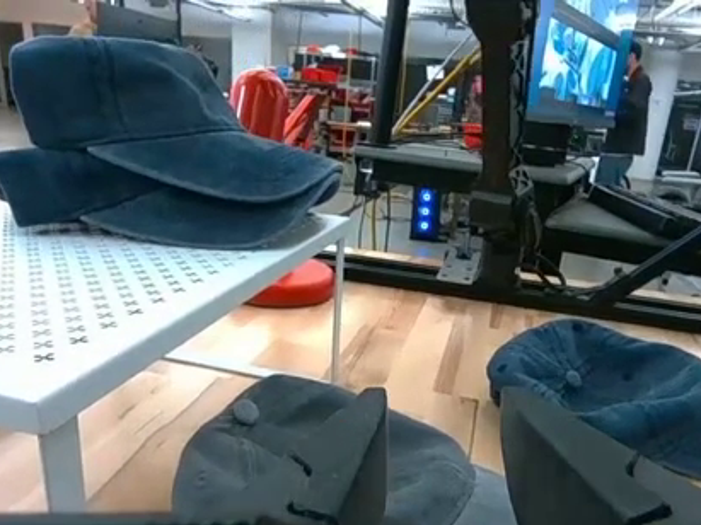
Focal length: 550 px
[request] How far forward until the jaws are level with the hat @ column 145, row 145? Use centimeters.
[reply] 24.6 cm
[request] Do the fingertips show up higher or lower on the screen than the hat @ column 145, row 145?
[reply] lower
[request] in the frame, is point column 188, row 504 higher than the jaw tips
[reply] no
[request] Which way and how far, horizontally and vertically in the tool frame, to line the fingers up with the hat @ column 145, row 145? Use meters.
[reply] 0.160 m left / 0.037 m up
